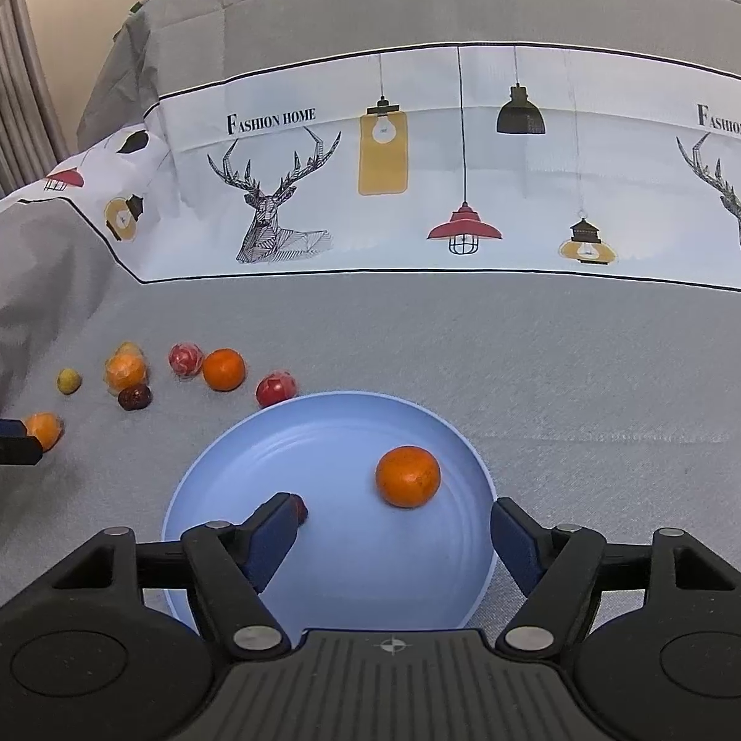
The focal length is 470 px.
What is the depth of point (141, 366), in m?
0.382
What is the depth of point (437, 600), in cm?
22.9
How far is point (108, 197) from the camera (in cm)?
47.6
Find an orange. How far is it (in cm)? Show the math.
Location: (406, 474)
Opposite edges: (375, 477), (440, 477)
Apparent size = 440 - 375 = 65 px
True size ≈ 3.8 cm
Distance = focal length · true size / apparent size = 470 · 3.8 / 65 = 27.5 cm
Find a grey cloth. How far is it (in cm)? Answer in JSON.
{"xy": [626, 409], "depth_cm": 30.9}
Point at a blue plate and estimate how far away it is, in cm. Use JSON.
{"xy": [366, 563], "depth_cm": 25.2}
